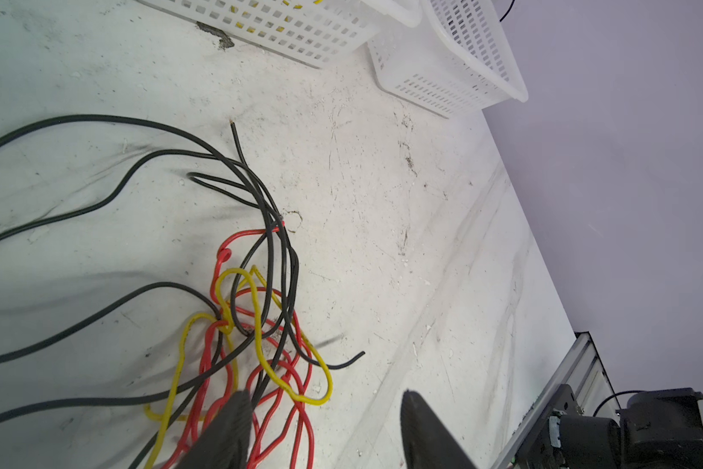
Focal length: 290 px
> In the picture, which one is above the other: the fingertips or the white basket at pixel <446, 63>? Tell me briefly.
In the picture, the white basket at pixel <446, 63> is above the fingertips.
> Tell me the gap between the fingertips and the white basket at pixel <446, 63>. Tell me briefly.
Looks like 365 mm.
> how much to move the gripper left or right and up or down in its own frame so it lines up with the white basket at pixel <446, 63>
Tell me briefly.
Move the gripper 139 mm right and 112 mm up.
